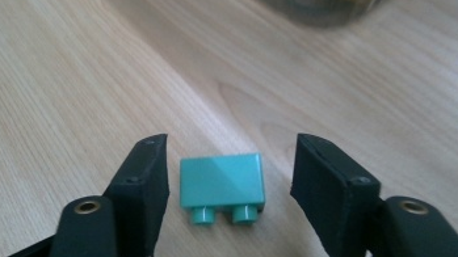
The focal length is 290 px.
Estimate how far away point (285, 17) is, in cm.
15.7
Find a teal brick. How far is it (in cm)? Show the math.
Pixel: (223, 181)
Endpoints: (180, 188), (264, 188)
Apparent size = 264 − 180 = 84 px
Real size ≈ 3.1 cm
Distance from the camera = focal length × real size ÷ apparent size = 290 × 3.1 ÷ 84 = 10.7 cm
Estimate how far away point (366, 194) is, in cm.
6.7
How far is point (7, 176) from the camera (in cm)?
13.8
